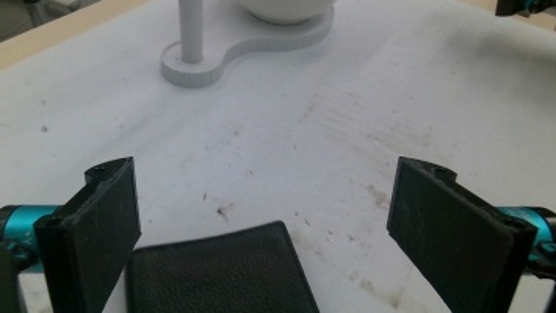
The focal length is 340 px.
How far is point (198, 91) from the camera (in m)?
0.306
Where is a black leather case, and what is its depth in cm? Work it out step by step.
Pixel: (223, 304)
Edges: (127, 301), (310, 291)
Apparent size = √((310 - 127)² + (301 - 291)²) = 183 px
Actual size ≈ 9.4 cm
Depth = focal length × actual size / apparent size = 340 × 9.4 / 183 = 17.5 cm
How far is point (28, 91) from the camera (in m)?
0.288
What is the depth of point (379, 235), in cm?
22.4
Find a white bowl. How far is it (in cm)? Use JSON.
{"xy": [282, 5], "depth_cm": 33.1}
